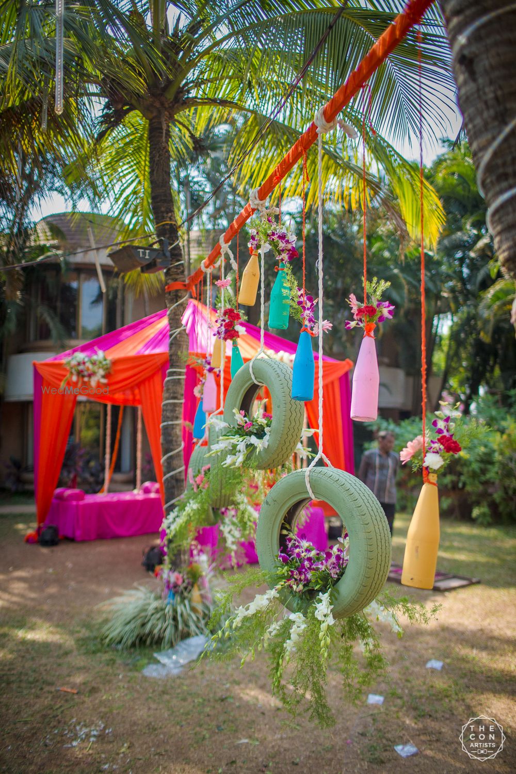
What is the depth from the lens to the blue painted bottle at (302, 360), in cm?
227.5
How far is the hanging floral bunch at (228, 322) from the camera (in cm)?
350.0
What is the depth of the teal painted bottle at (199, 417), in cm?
415.2
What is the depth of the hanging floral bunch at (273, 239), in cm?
270.7
